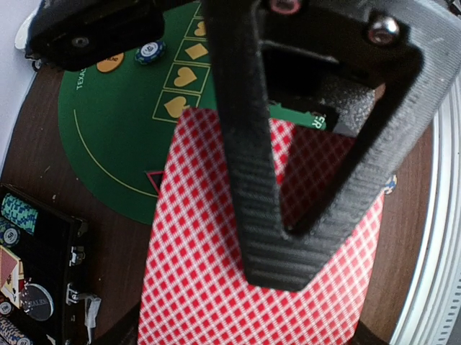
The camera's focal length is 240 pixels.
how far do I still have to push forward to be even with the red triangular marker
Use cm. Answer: approx. 18.9 centimetres
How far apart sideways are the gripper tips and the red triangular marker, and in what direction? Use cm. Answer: 9.9 centimetres to the left
